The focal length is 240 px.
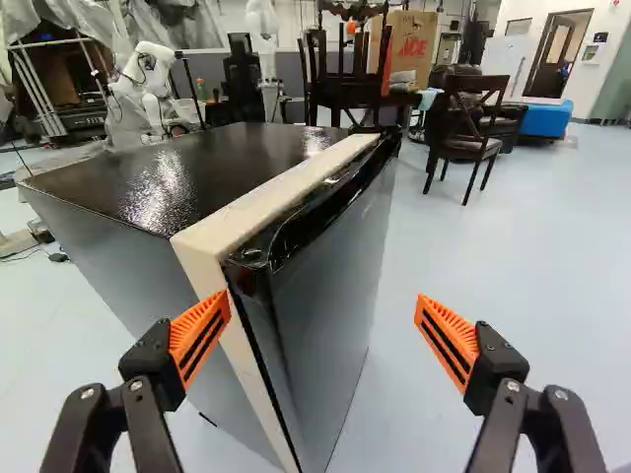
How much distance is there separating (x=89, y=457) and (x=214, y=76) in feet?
11.83

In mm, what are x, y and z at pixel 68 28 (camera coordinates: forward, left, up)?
(2997, 3560, 3012)

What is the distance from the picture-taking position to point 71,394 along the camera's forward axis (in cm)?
9.6

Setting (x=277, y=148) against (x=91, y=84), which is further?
(x=91, y=84)

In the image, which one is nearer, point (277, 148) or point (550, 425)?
point (550, 425)

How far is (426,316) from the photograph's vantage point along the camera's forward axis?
167 mm

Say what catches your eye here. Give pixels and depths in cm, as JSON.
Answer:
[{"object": "door", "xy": [330, 306], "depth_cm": 31.6}, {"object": "large cardboard box", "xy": [409, 50], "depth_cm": 220.1}, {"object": "dark chair", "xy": [465, 143], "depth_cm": 183.8}, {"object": "pale strip", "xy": [277, 197], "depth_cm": 23.6}]

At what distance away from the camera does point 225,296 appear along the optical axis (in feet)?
0.57

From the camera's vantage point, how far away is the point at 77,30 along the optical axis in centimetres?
304.0

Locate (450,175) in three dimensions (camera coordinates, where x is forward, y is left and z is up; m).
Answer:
(2.551, -1.350, 0.756)

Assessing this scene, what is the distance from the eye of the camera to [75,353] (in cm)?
94.4

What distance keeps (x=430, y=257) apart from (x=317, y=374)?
4.127 feet

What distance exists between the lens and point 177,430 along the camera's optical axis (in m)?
0.73

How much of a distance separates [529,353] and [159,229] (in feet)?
4.15

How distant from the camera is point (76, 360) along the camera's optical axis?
3.019 feet

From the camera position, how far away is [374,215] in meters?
0.42

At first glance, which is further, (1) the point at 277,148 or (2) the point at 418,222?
(2) the point at 418,222

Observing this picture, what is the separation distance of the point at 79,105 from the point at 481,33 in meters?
6.67
